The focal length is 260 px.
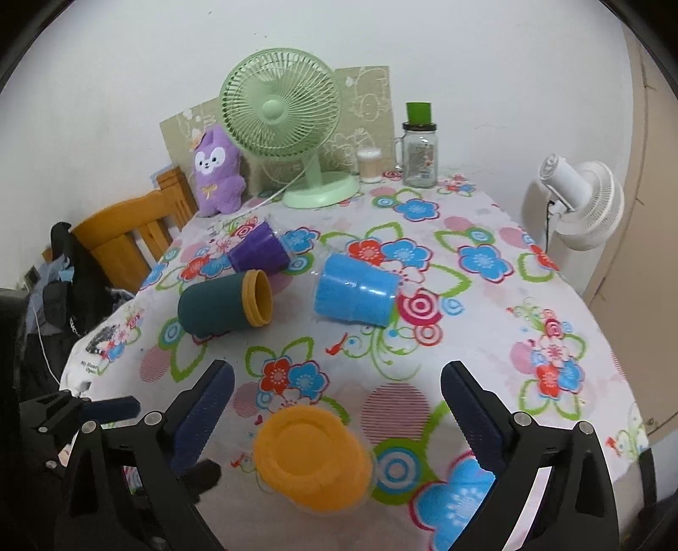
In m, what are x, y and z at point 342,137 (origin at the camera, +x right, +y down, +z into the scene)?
(0.013, -0.374, 0.561)

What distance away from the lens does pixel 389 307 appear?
23.4 centimetres

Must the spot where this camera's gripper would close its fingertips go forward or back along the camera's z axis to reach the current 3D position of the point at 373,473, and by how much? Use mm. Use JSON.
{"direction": "forward", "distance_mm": 33}

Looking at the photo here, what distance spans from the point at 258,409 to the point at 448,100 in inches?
28.93

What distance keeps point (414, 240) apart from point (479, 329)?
6.97 inches

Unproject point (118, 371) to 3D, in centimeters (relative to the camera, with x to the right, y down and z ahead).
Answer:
(-31.3, 11.6, 26.3)

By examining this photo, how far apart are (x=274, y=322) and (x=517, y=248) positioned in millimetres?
363

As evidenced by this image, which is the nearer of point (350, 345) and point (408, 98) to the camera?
point (350, 345)

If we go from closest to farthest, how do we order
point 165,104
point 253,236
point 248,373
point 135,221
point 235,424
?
point 235,424 < point 248,373 < point 253,236 < point 165,104 < point 135,221

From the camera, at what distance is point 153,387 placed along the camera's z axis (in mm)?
242

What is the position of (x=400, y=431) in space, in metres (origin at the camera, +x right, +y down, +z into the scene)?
(0.051, 0.114, 0.185)

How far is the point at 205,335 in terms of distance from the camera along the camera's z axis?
0.292 meters

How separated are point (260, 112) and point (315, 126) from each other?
9.5 centimetres

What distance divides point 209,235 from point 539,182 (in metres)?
0.969

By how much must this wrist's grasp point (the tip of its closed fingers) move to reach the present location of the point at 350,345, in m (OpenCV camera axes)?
(0.012, 0.019, 0.127)

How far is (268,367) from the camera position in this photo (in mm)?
250

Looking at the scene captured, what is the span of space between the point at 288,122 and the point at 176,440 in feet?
1.423

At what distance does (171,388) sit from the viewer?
24.1 cm

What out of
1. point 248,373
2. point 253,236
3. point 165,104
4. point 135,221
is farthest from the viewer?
point 135,221

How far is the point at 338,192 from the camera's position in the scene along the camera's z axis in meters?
0.511

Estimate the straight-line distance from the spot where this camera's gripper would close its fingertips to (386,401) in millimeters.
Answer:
106

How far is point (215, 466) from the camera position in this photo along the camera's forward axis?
106 mm

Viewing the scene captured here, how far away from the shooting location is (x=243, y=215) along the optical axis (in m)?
0.541

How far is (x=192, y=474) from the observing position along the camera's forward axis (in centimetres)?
8.9

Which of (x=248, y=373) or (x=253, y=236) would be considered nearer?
(x=248, y=373)

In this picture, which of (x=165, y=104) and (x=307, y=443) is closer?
(x=307, y=443)

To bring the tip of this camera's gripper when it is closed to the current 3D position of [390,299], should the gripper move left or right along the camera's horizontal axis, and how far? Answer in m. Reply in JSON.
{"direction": "right", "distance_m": 0.047}
